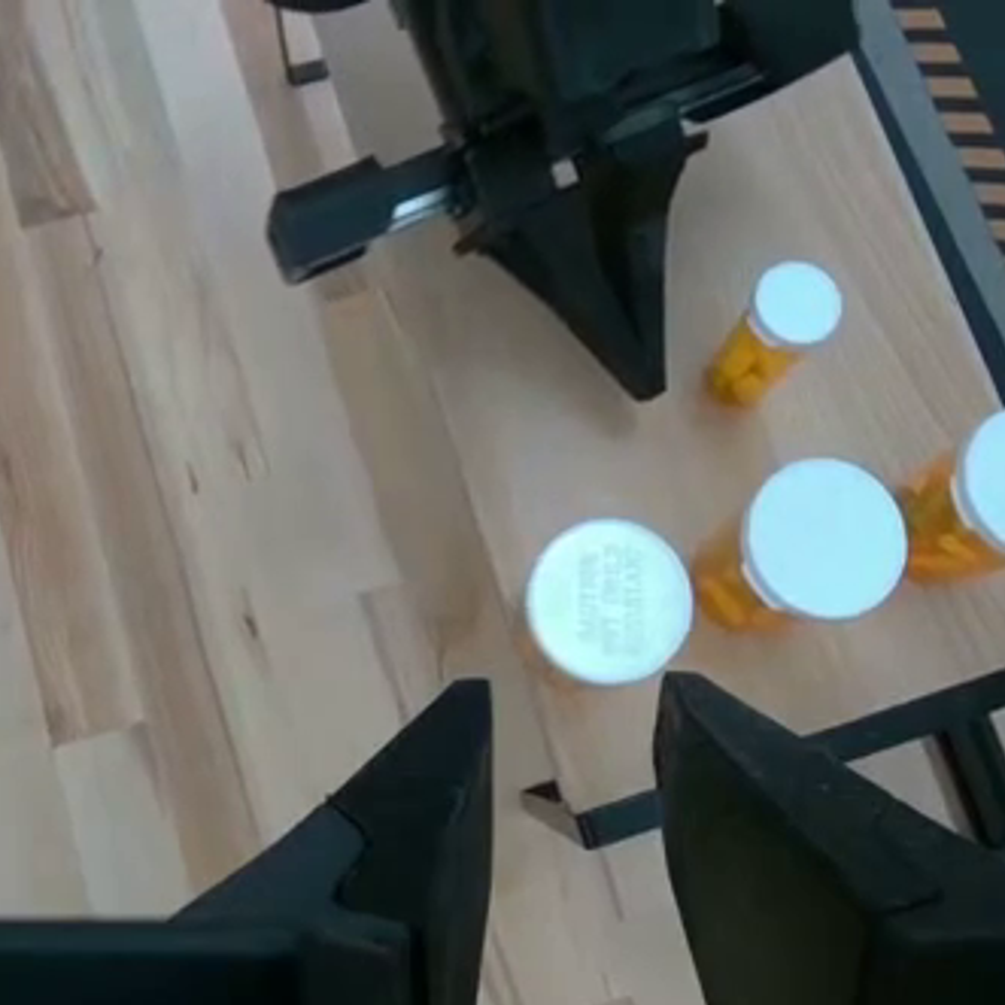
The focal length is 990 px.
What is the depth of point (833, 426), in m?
0.350
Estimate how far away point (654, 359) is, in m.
0.317
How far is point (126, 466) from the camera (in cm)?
48.3
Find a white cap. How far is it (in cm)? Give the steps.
Position in the image: (608, 593)
Edge pixels: (526, 602), (690, 602)
Apparent span = 690 - 526 = 164 px
Actual span ≈ 4.5 cm
Distance from the camera = focal length × actual span / apparent span = 990 × 4.5 / 164 = 27.2 cm
